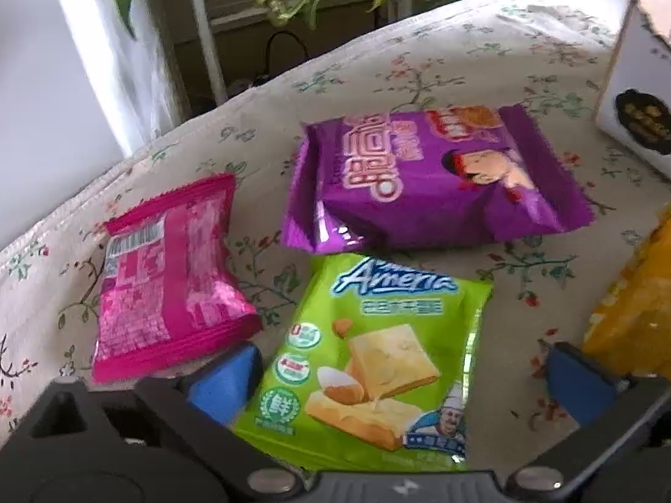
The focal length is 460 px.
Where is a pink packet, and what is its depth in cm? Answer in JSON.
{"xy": [174, 304], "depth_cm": 14.8}
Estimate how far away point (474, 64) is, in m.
0.281
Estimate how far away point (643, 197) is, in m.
0.204
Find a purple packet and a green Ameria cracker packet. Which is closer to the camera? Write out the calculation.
Purple packet: pixel (473, 175), depth ≈ 16.1 cm
Green Ameria cracker packet: pixel (365, 387), depth ≈ 13.1 cm
Compare the depths: 13.1 < 16.1
Answer: green Ameria cracker packet
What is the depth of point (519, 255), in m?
0.181
